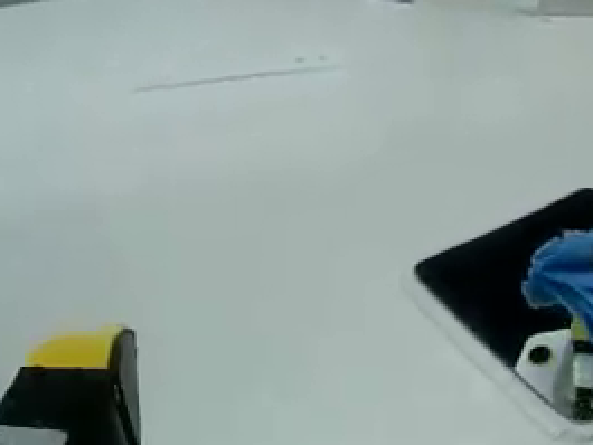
Operator: how far is pixel <39, 119> from pixel <412, 25> in real life
No need to be exact.
Robot: 81 cm.
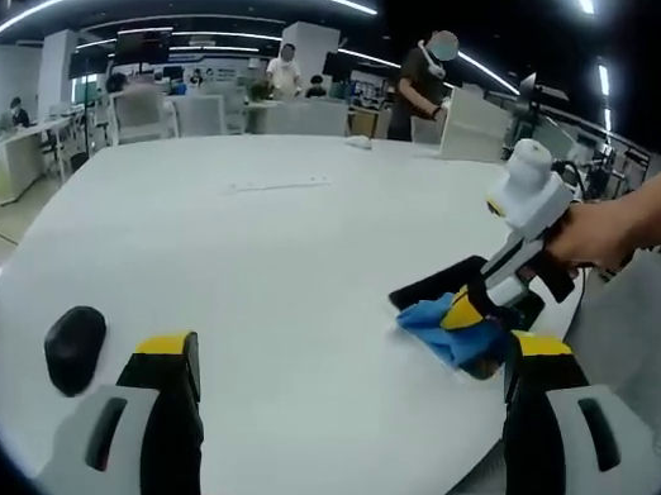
Operator: how far is pixel <231, 253> from pixel <345, 20> in real life
No need to be exact.
Robot: 522 cm.
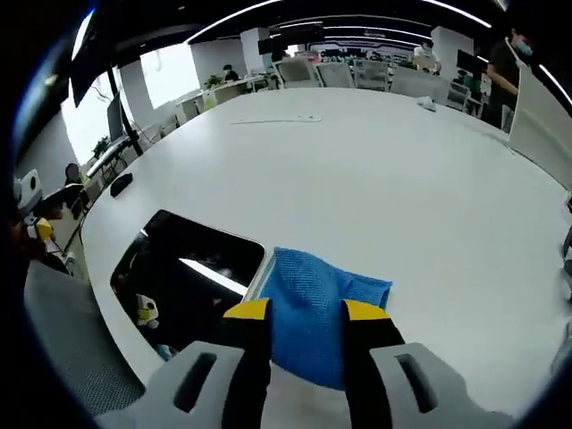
Operator: how far is pixel <205, 357> from pixel <325, 347> in real life
No need to be exact.
Robot: 6 cm.
